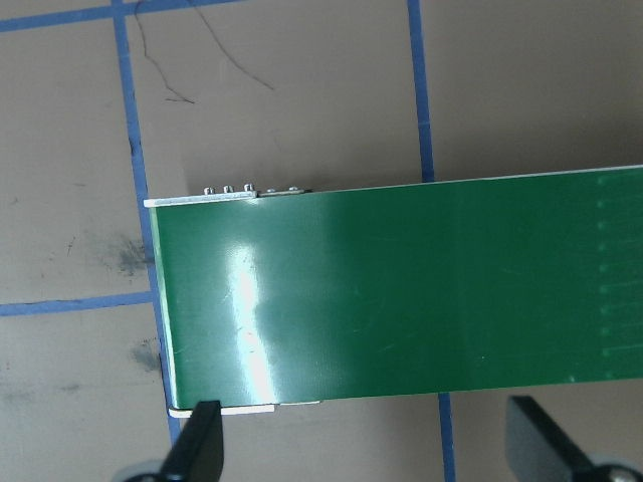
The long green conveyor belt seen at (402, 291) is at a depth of three hundred twenty-nine millimetres.
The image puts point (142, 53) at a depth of three hundred eighty-five millimetres.
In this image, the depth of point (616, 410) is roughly four hundred millimetres.
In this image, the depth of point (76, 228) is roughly four hundred one millimetres.
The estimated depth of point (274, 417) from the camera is four hundred twelve millimetres.
